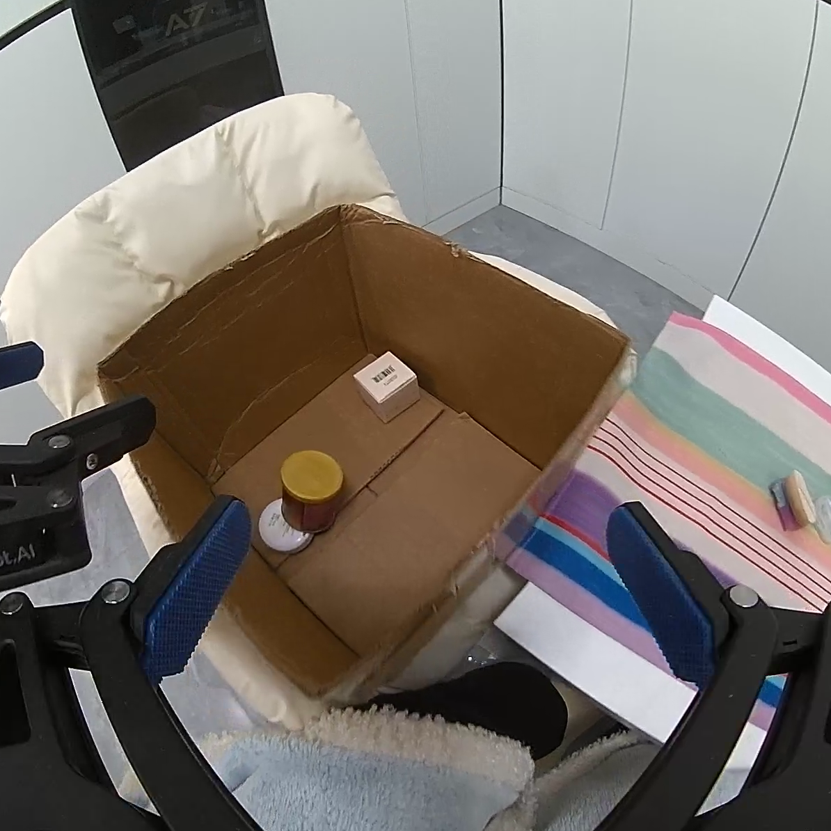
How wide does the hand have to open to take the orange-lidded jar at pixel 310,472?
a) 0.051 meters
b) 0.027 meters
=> a) 0.051 meters
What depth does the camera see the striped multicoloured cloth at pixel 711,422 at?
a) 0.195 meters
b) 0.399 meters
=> b) 0.399 meters
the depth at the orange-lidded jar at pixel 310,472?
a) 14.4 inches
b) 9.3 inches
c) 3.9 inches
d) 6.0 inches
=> a) 14.4 inches
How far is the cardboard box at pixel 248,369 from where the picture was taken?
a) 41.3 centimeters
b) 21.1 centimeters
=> a) 41.3 centimeters
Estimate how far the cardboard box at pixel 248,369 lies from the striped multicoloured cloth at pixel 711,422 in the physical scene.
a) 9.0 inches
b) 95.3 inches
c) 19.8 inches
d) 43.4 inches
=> c) 19.8 inches
